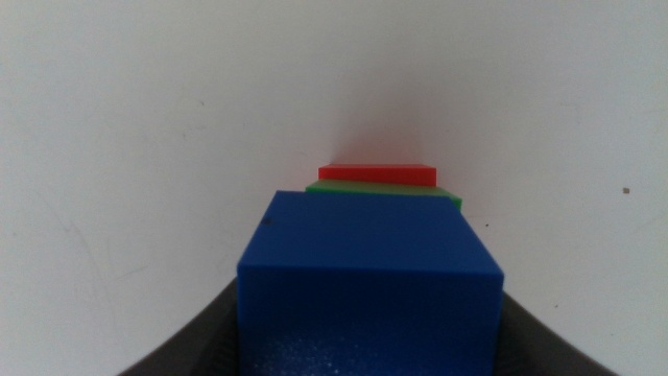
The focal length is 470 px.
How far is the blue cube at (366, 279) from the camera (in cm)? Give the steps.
Actual size ≈ 5.5 cm
Opposite edges: (237, 279), (503, 279)
Size in the image = 503 − 237 = 266 px
Depth = focal length × actual size ÷ size in the image = 470 × 5.5 ÷ 266 = 9.7 cm
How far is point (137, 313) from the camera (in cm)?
25.6
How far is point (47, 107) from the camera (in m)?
0.25
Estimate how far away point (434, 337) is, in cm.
10.0
